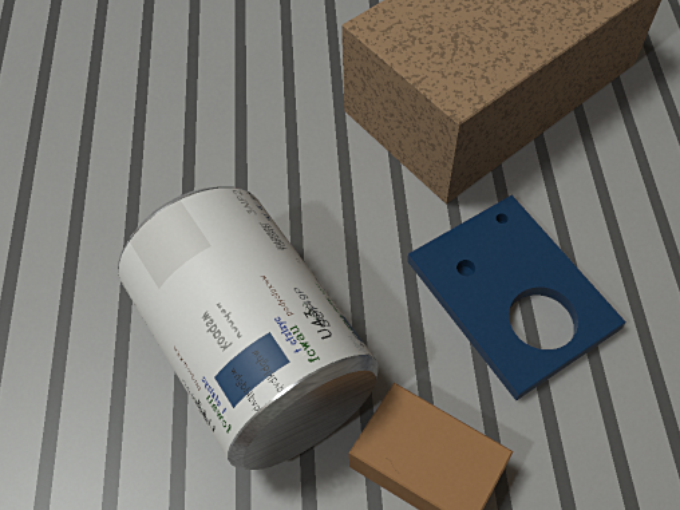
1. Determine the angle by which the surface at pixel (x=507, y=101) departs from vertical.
1°
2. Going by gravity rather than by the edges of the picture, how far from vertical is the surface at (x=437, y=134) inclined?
0°
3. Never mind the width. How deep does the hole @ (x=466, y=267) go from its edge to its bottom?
7mm
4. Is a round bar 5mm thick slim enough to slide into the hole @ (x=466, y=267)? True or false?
true
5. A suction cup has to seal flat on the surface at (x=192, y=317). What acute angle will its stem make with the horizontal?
55°
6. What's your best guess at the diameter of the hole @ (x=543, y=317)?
35mm
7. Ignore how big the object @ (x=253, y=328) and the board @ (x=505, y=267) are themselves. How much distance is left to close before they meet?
59mm
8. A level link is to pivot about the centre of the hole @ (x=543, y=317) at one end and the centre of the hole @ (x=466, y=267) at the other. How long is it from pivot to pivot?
47mm
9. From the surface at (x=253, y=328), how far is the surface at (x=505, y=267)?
149mm
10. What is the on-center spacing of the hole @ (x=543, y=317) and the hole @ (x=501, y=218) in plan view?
62mm
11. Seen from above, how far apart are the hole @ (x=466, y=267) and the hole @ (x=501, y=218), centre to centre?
38mm
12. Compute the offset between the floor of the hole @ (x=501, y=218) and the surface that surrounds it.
7mm
